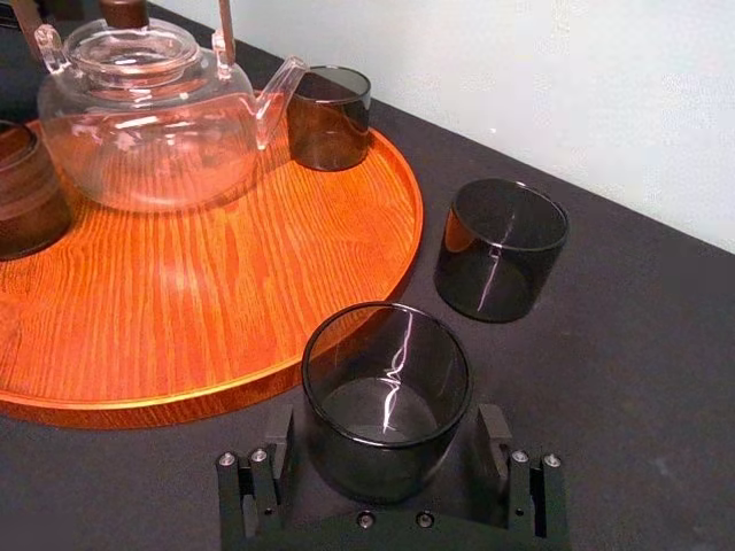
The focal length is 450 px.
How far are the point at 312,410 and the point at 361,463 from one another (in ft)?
0.085

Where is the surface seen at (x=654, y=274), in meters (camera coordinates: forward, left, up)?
(0.308, -0.195, 0.005)

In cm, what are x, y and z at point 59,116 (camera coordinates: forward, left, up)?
(27.5, 19.1, 10.2)

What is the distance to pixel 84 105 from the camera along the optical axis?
0.270 m

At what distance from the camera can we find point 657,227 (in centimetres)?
35.0

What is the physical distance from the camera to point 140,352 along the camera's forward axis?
0.762 feet

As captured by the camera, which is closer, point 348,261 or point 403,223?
point 348,261

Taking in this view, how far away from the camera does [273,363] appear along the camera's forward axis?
0.233m

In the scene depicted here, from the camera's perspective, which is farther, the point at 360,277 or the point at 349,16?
the point at 349,16

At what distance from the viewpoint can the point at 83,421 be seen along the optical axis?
19.9 centimetres

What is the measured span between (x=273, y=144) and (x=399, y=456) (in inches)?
11.52

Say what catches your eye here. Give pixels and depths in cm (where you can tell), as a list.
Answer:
- counter [644,378]: 24.4 cm
- tray [231,287]: 26.9 cm
- smoked glass [386,378]

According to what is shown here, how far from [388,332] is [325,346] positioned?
0.032 metres

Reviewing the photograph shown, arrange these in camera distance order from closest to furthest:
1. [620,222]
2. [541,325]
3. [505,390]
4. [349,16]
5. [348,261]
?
1. [505,390]
2. [541,325]
3. [348,261]
4. [620,222]
5. [349,16]

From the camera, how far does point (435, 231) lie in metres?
0.326

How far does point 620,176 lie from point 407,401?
28.2 cm

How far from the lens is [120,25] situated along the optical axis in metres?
0.269

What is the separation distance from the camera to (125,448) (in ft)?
0.653
